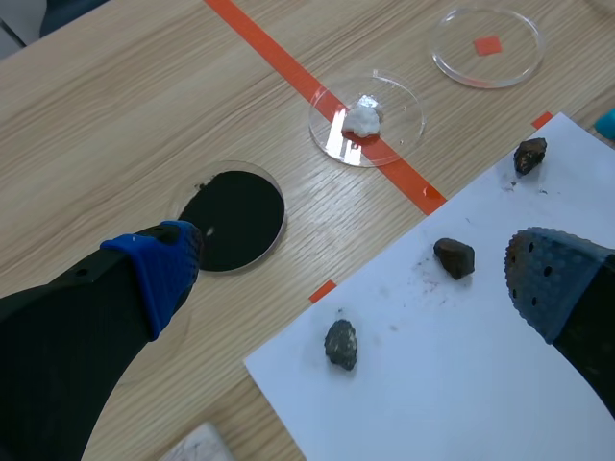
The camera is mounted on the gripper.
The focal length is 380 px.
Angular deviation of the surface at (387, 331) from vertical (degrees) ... 90
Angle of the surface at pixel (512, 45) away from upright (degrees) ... 89
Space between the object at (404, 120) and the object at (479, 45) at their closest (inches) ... 1.3
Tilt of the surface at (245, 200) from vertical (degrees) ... 87
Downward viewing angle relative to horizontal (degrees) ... 66
